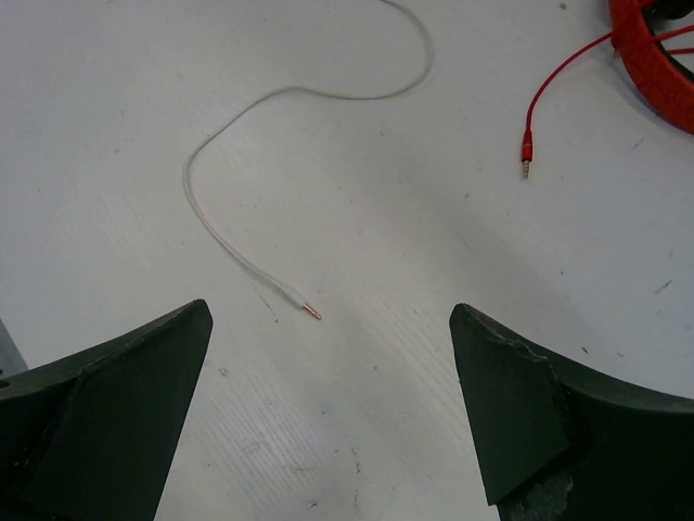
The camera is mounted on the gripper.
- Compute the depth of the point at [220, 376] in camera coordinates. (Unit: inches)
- 11.0 in
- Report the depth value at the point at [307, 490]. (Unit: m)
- 0.259 m
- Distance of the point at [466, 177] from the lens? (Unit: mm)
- 303 mm
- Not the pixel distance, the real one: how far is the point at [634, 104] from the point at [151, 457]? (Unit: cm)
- 37.0 cm
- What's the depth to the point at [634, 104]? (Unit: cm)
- 30.8 cm
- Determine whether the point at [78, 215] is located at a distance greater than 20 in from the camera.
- No
